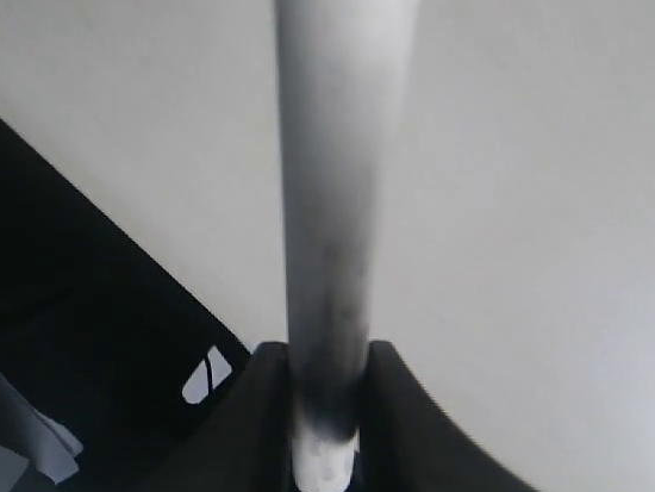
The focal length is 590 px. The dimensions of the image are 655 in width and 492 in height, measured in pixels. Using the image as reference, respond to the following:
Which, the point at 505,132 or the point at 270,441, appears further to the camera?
the point at 505,132

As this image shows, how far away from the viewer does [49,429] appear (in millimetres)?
416

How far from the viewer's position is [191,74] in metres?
0.224

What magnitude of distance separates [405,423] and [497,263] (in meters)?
0.159

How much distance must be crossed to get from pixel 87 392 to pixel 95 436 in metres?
0.034

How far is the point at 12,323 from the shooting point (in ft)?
1.153

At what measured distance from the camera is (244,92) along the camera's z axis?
0.732 ft

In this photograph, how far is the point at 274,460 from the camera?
8.8 cm

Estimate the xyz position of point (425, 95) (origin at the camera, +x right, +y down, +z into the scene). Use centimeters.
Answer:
(3.5, -5.4, 21.0)

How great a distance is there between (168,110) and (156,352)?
232 millimetres

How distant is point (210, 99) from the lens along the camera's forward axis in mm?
227

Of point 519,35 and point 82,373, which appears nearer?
point 519,35

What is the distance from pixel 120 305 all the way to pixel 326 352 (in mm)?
320

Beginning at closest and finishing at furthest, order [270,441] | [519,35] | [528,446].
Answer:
[270,441] < [519,35] < [528,446]

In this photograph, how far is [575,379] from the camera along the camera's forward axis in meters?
0.249

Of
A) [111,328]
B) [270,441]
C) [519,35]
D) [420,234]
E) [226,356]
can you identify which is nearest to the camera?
[270,441]

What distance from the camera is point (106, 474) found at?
1.339 feet

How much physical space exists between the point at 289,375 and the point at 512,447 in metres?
0.198

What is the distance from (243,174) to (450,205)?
84 mm

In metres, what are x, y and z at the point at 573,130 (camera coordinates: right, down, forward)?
(0.086, -0.040, 0.206)

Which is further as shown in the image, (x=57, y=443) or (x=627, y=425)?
(x=57, y=443)

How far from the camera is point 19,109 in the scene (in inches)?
9.68

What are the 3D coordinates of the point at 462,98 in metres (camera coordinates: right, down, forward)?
(0.048, -0.053, 0.208)
